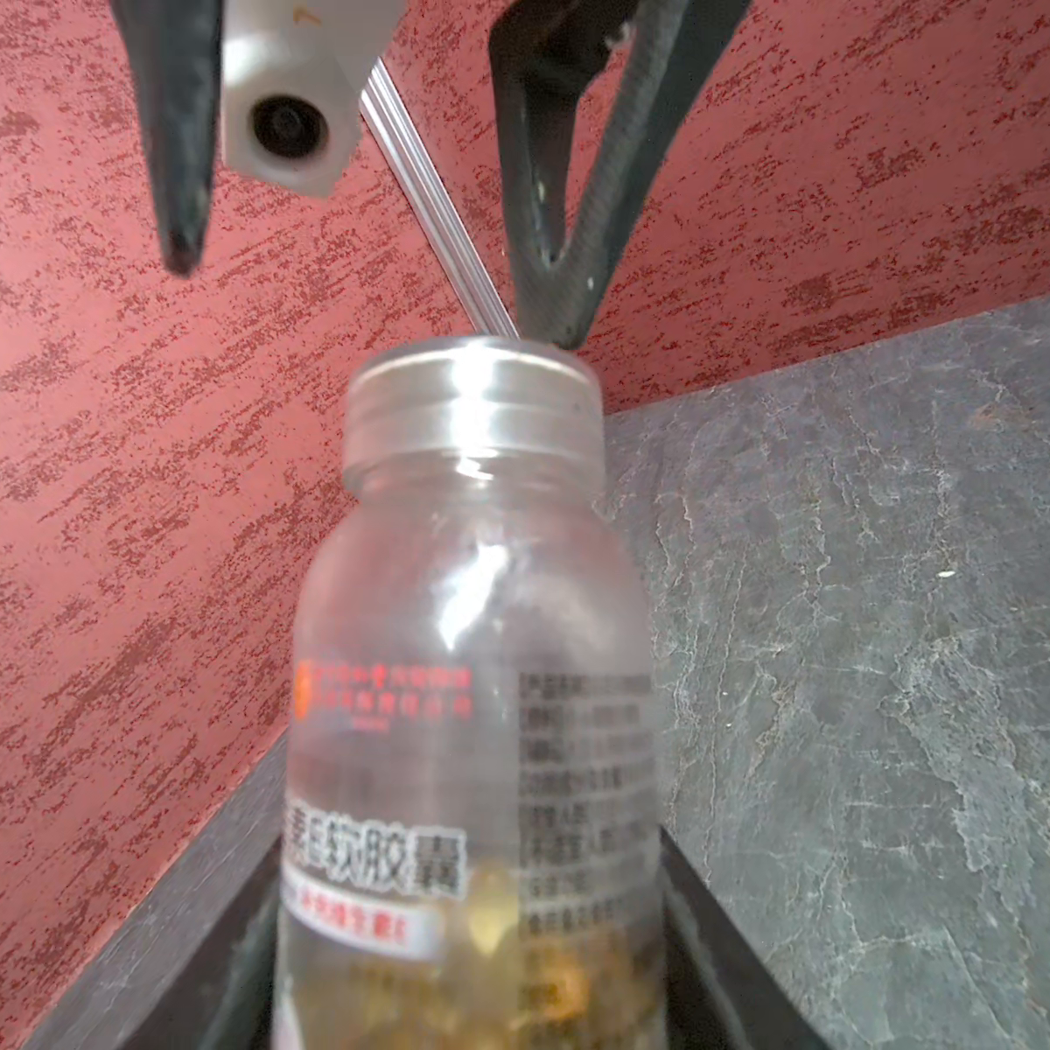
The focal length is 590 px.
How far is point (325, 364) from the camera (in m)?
0.594
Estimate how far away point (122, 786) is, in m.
0.443
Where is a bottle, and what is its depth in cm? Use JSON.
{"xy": [472, 637], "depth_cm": 6.4}
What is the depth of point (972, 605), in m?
0.260
